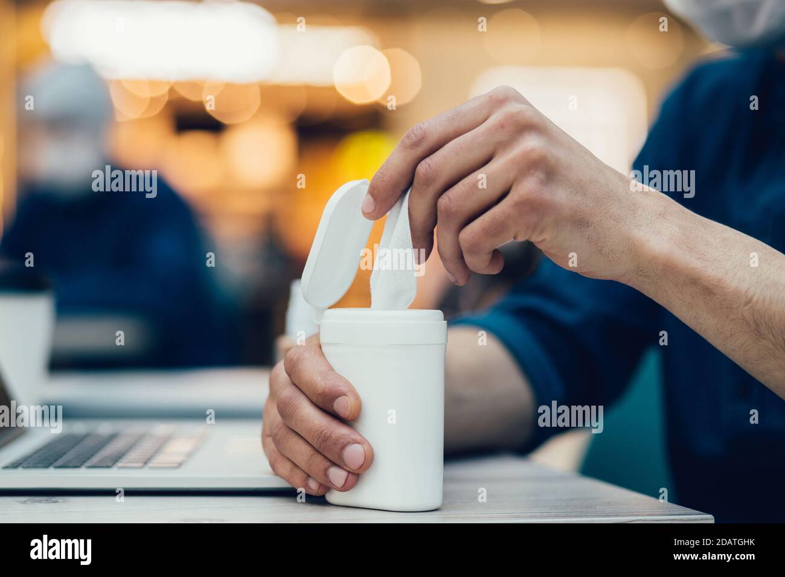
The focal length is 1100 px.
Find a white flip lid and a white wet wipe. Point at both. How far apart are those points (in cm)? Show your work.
White flip lid: at (336, 248), depth ≈ 56.8 cm
White wet wipe: at (394, 262), depth ≈ 55.4 cm
Offset in the image plane ≈ 3.1 cm
Depth offset = 56.8 − 55.4 = 1.4 cm
Straight-line distance = √(offset in the image plane² + depth offset²) = √(3.1² + 1.4²) = 3.4 cm
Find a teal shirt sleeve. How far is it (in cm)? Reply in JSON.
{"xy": [572, 337], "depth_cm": 81.7}
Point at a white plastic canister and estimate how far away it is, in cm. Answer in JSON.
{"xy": [380, 367], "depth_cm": 52.2}
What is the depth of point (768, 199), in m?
0.768
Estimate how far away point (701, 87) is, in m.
0.876
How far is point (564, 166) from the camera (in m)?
0.562
